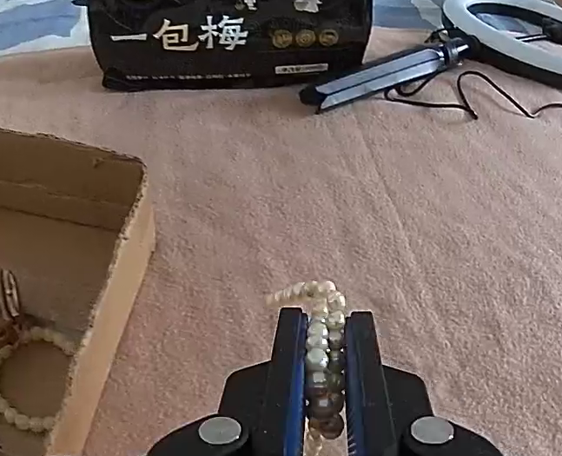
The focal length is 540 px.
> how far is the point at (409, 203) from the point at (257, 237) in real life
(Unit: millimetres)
Approx. 112 millimeters.
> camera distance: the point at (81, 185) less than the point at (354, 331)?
No.
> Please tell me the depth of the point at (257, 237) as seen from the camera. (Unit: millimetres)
Approx. 338 millimeters.
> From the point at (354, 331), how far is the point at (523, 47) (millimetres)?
Approx. 508 millimeters.
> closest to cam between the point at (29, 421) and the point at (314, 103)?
The point at (29, 421).
